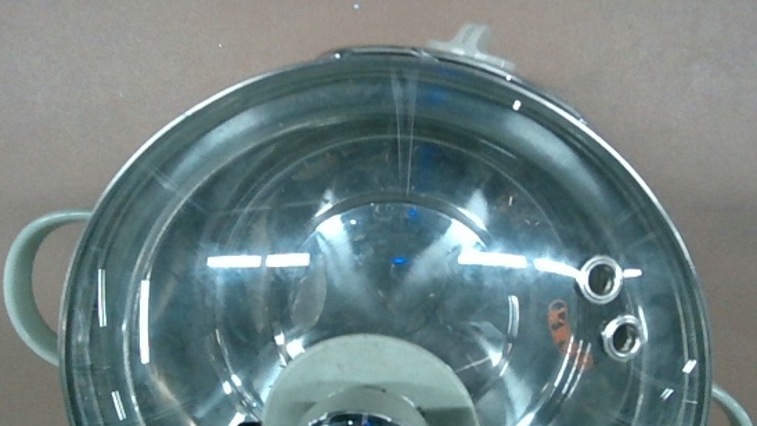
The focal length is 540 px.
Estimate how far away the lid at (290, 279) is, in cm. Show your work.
True span ≈ 21.8 cm
Edge pixels: (70, 273), (699, 292)
Span in pixels = sqrt((699 - 70)^2 + (292 - 273)^2) = 629 px
Distance = focal length * true span / span in pixels = 540 * 21.8 / 629 = 18.7 cm
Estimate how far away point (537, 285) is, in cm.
20.5
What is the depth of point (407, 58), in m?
0.17
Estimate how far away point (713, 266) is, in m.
0.32
